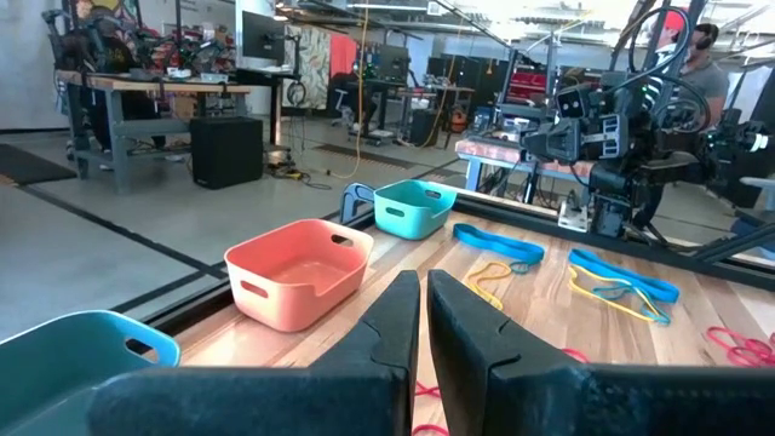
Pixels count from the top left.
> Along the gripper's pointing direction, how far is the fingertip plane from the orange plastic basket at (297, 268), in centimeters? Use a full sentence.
The remaining forward travel before the fingers are even with the orange plastic basket at (297, 268) is 33.3 cm.
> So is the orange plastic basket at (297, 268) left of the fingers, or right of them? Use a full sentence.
To reach the orange plastic basket at (297, 268), the hand has to go left.
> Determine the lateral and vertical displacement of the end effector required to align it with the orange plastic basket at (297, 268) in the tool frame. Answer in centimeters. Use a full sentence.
Move the gripper 12.4 cm to the left and 16.1 cm down.
